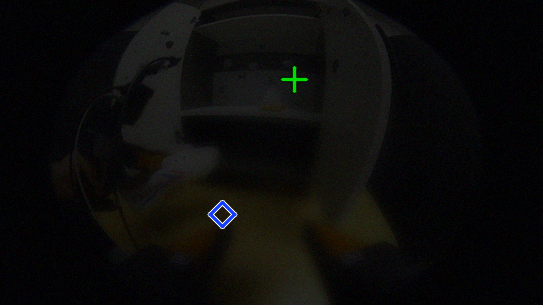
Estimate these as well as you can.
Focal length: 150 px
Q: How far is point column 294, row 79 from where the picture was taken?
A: 56.9 centimetres
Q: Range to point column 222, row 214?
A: 39.4 centimetres
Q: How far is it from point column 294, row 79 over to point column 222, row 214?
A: 66.8 centimetres
